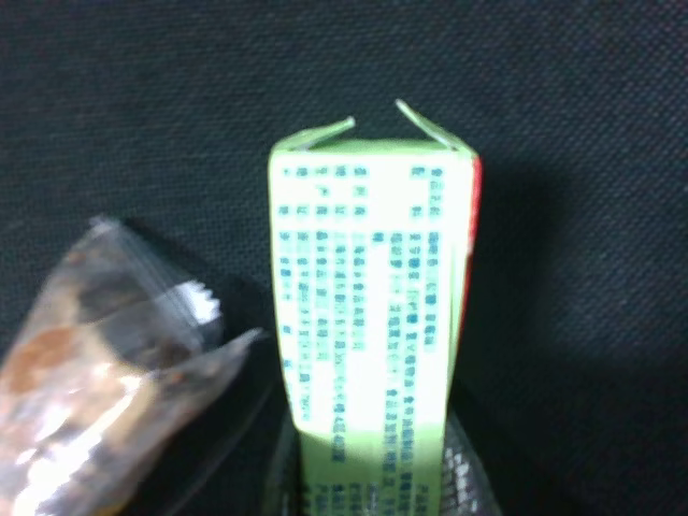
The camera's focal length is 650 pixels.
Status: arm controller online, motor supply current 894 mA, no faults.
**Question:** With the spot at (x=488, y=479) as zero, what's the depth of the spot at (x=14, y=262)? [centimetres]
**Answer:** 7.7 centimeters

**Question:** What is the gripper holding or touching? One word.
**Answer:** Box

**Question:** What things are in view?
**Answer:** A small pale green box with printed text and a clear plastic-wrapped item are on a dark woven surface.

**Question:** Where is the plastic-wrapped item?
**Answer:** It is on the dark surface, to the left of the pale green box.

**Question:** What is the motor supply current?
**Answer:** The motor supply current is 894 mA.

